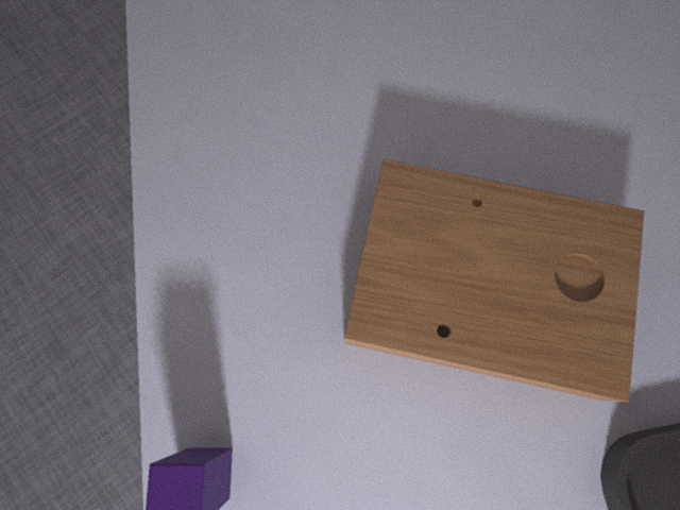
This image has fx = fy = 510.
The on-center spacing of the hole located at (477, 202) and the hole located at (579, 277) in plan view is 0.074 meters.
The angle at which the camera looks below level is 76 deg.
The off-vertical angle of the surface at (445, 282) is 90 deg.
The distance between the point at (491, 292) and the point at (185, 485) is 0.194 meters.
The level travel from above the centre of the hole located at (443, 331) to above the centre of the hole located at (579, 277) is 0.088 meters.
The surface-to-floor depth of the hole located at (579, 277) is 0.006 meters.
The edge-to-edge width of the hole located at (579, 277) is 0.029 meters.
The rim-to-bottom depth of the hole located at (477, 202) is 0.003 meters.
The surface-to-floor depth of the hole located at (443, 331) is 0.013 meters.
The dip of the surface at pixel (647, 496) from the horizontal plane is 0 deg.
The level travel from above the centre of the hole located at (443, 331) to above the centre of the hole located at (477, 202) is 0.082 meters.
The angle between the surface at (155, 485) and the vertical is 90 deg.
